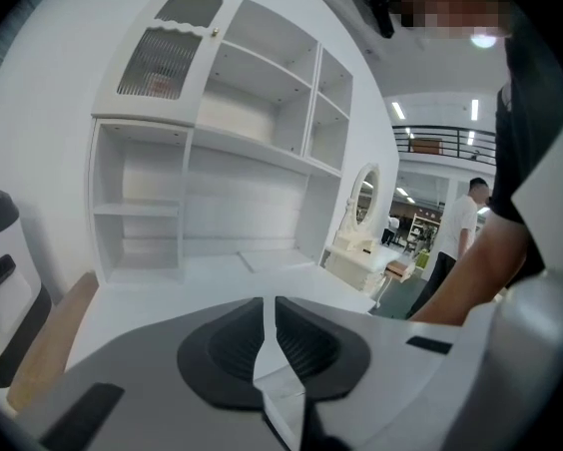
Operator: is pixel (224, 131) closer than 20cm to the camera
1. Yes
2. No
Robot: 2
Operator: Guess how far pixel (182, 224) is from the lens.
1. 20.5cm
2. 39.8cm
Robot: 2
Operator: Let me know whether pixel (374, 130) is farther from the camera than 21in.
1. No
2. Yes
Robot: 2
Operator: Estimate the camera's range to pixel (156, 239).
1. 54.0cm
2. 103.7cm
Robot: 1
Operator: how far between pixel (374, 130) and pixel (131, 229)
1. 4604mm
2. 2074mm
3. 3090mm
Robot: 2
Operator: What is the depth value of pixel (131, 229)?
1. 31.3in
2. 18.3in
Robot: 2
